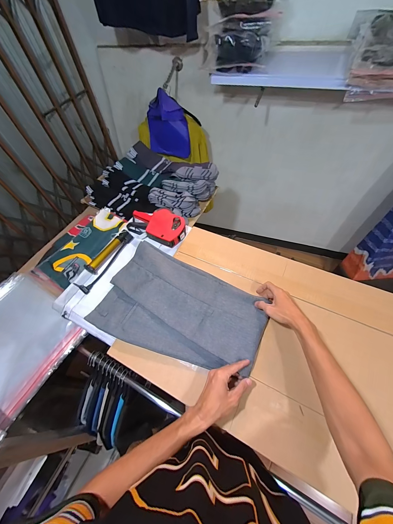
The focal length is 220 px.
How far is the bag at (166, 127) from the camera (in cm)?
126.1
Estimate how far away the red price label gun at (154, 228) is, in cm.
81.3
